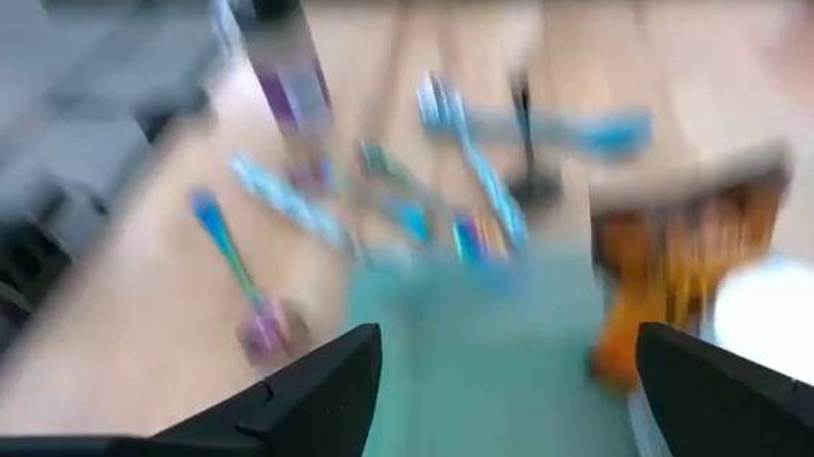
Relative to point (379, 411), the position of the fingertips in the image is higher.
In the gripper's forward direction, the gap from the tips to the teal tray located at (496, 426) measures 3.5 in.
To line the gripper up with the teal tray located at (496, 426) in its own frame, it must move 3.9 in down.
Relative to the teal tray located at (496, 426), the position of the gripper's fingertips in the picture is higher.
